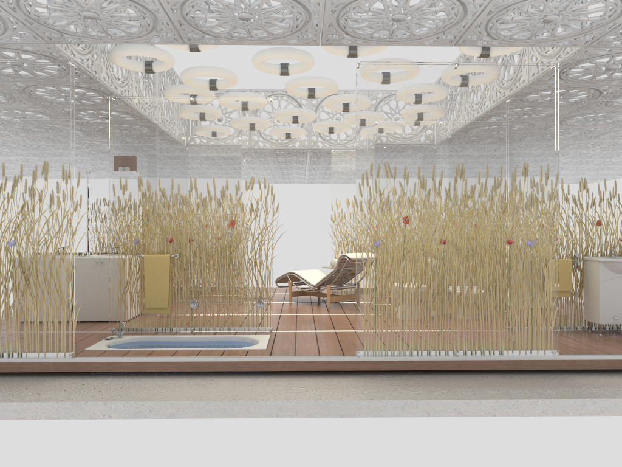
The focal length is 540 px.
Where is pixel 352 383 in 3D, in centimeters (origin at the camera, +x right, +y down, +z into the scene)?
(34, 126, 453)

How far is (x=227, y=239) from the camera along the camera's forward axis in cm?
598

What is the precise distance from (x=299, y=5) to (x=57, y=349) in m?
3.51

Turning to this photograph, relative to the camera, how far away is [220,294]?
19.6 feet

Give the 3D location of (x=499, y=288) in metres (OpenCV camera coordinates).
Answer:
(1.67, 0.49, 4.77)

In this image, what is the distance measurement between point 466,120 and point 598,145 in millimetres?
2258

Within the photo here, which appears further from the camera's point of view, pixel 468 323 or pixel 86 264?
pixel 86 264

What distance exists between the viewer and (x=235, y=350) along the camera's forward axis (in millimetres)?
5038

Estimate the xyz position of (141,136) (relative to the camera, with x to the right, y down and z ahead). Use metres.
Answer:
(-1.87, -1.07, 5.95)

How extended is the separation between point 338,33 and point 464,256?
2.22m

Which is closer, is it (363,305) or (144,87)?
(363,305)

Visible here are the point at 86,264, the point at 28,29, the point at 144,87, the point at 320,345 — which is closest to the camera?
the point at 28,29

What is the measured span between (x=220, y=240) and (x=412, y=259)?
2.27 meters

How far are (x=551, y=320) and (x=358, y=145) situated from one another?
231cm

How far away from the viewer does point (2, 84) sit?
15.4 ft

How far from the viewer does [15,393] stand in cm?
425

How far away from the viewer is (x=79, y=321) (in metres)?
6.65

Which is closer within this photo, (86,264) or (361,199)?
(361,199)

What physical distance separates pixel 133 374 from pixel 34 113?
96.4 inches

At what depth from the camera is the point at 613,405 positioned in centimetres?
411

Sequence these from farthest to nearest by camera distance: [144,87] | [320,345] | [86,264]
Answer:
[144,87], [86,264], [320,345]

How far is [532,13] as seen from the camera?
419cm

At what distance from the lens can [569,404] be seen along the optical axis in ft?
13.5
